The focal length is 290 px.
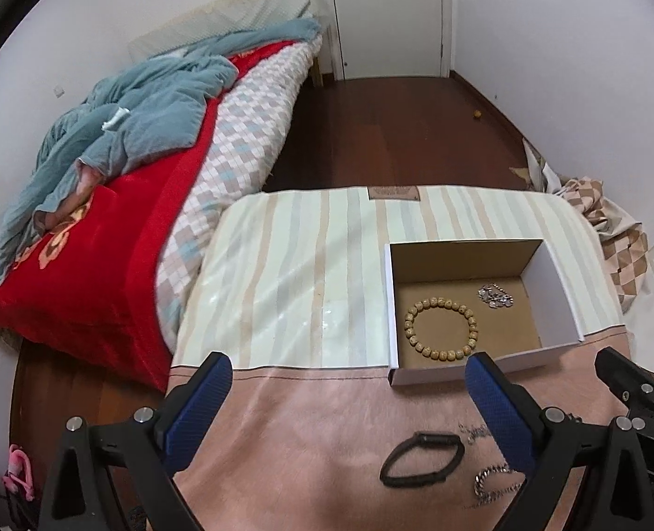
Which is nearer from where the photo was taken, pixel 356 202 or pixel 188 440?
pixel 188 440

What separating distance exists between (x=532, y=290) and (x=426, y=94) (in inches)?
74.73

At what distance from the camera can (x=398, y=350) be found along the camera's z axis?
273 millimetres

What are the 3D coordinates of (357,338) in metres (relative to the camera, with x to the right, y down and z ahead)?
(0.032, 0.075, 0.290)

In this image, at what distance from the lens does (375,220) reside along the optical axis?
0.38 meters

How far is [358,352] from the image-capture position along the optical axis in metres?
0.28

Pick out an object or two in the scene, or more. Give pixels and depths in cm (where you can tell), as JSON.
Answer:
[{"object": "black band", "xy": [422, 459]}, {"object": "thick silver chain", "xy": [497, 484]}, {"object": "wooden bead bracelet", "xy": [441, 329]}, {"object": "striped cloth", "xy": [298, 256], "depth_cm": 36.1}]

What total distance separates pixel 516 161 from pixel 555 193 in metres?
0.54

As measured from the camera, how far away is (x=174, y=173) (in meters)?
0.45

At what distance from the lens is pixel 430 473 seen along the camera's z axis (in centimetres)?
19.6

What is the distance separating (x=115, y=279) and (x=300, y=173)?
3.336ft

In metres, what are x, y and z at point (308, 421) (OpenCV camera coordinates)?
(-0.020, 0.149, 0.246)

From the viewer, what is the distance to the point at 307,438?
0.775 ft

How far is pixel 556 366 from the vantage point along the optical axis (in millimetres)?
225

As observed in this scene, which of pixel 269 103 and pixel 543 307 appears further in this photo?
pixel 269 103

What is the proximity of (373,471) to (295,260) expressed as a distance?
0.26 metres

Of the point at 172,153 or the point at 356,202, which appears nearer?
the point at 356,202

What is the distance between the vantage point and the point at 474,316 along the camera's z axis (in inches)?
11.02
